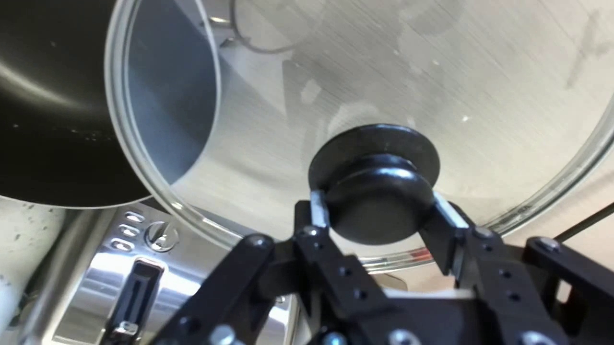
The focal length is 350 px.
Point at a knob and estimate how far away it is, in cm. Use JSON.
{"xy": [160, 233], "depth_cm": 40.3}
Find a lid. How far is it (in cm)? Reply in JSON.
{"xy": [476, 73], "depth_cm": 28.7}
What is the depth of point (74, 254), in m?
0.37
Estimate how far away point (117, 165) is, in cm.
32.9
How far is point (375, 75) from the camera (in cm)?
29.1
